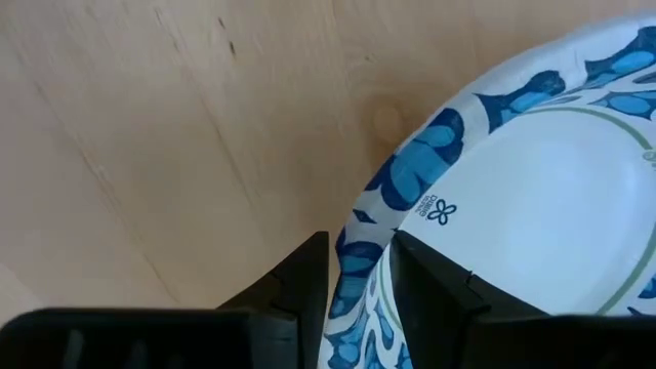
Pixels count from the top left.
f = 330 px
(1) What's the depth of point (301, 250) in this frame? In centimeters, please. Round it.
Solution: 9 centimeters.
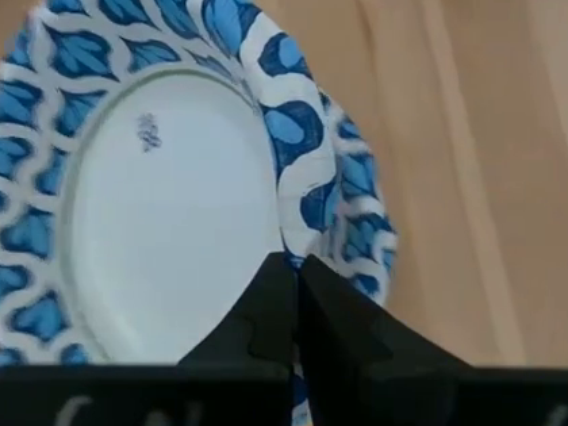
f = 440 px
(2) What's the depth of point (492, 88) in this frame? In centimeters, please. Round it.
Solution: 27 centimeters.
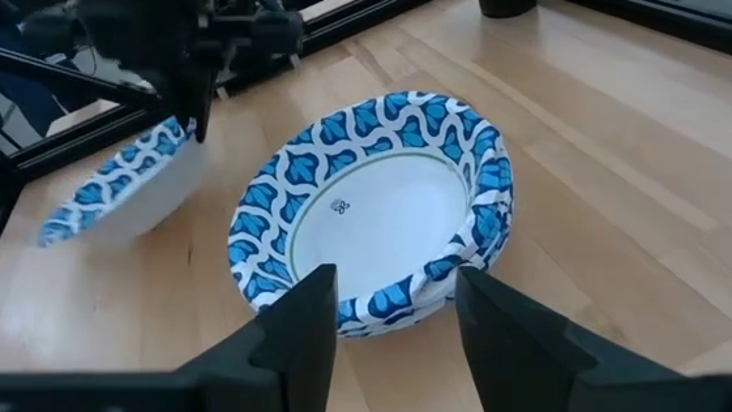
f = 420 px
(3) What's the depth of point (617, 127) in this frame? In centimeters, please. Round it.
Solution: 33 centimeters.
